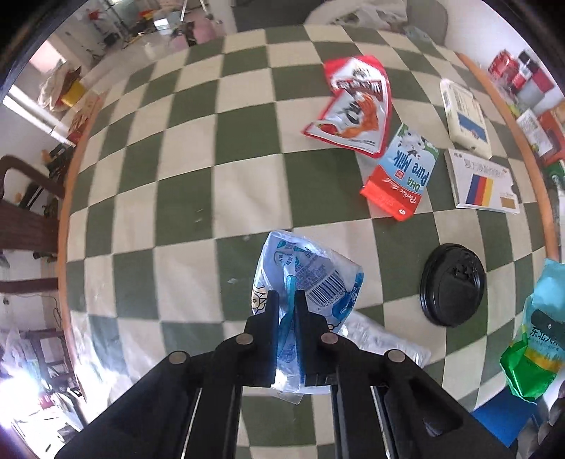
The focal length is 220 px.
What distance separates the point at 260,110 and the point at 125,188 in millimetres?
194

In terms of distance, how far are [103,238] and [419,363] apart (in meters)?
0.394

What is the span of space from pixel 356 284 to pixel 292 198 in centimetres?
11.0

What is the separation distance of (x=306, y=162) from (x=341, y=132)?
1.90 inches

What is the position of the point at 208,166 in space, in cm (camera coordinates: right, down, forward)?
(-8.1, -7.7, 20.9)

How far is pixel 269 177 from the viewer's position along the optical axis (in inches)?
7.95

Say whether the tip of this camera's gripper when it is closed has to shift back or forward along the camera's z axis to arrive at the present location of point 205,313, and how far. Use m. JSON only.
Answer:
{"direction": "forward", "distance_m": 0.055}

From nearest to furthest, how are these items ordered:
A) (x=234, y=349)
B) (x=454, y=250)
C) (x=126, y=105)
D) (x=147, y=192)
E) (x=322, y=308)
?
(x=234, y=349), (x=322, y=308), (x=454, y=250), (x=147, y=192), (x=126, y=105)

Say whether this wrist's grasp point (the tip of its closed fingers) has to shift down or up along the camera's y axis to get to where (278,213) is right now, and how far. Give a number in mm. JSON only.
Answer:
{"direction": "up", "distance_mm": 59}

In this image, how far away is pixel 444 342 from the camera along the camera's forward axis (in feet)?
0.530

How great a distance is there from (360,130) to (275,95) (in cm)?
11.3

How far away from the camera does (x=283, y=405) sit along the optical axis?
6.50 inches

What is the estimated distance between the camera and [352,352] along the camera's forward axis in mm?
65

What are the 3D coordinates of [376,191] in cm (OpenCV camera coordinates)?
(7.8, -4.1, 17.0)

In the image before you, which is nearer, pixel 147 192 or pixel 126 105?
pixel 147 192

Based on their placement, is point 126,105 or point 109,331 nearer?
point 109,331

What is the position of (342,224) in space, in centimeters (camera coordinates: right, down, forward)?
(5.1, -1.4, 19.0)

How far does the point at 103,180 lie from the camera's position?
225 mm

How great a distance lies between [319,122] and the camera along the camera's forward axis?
197 mm

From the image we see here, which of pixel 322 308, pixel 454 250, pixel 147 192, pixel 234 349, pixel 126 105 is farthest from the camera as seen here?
pixel 126 105

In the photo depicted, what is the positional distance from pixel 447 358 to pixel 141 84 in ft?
2.019

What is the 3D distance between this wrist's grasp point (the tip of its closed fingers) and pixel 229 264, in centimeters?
8.0

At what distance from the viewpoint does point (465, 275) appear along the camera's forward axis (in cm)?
15.9

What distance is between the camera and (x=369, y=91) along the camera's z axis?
7.60 inches

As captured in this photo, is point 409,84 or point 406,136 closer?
point 406,136

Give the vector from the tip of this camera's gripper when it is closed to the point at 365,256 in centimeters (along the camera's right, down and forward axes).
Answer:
(7.2, -2.0, 5.3)

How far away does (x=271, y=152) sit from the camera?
20.6 cm
